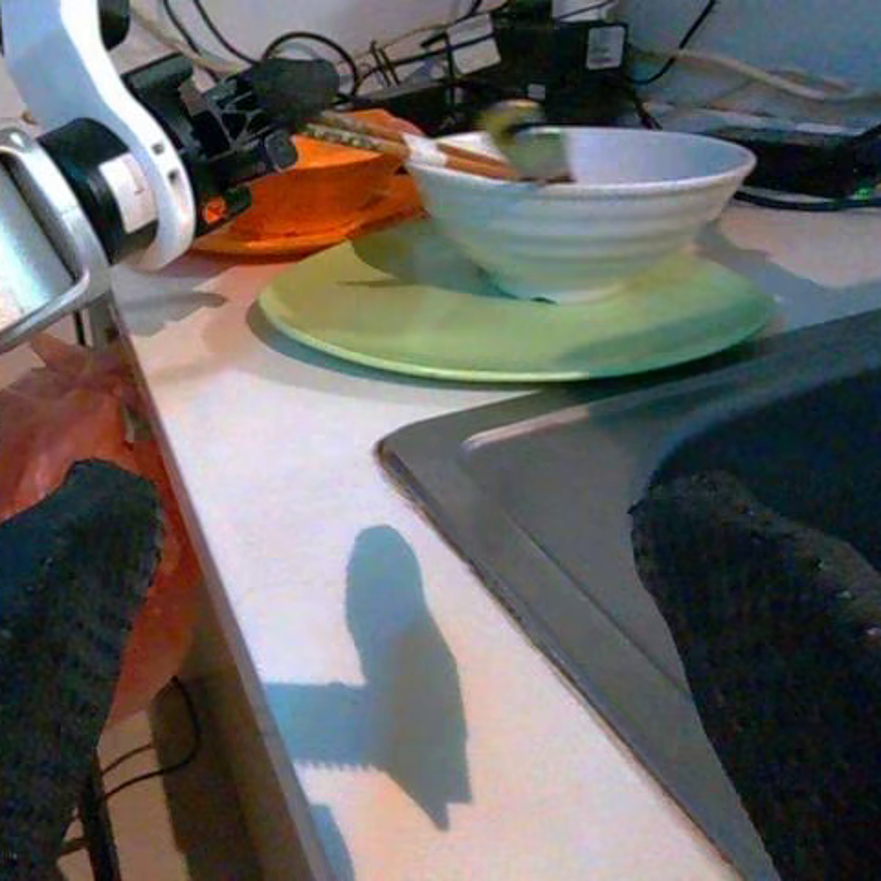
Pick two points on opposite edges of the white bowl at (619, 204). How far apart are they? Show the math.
Physical size: about 12.3 cm
Endpoints: (453, 242), (743, 177)
Size in pixels = sqrt((743 - 453)^2 + (242 - 177)^2) = 297 px
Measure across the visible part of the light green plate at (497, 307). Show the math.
Physical size: about 21.7 cm
Endpoints: (275, 279), (741, 339)
Size in pixels = sqrt((741 - 275)^2 + (339 - 279)^2) = 470 px
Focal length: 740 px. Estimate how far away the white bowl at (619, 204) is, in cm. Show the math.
Depth = focal length * physical size / size in pixels = 740 * 12.3 / 297 = 30.6 cm
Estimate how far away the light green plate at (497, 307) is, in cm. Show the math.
Depth = focal length * physical size / size in pixels = 740 * 21.7 / 470 = 34.2 cm
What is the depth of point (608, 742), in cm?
15.2
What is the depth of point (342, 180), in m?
0.431
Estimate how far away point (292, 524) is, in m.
0.229
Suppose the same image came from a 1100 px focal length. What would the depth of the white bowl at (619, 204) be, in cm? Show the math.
Depth = focal length * physical size / size in pixels = 1100 * 12.3 / 297 = 45.6 cm
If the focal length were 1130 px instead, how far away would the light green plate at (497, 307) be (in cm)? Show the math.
Depth = focal length * physical size / size in pixels = 1130 * 21.7 / 470 = 52.2 cm
